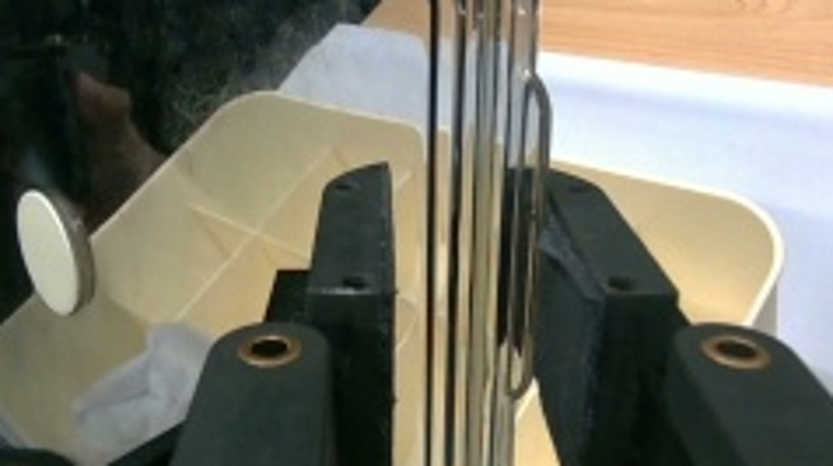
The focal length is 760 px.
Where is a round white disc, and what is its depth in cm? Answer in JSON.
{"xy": [50, 254], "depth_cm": 25.4}
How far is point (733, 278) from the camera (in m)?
0.260
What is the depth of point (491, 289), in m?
0.093
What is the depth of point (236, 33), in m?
0.177
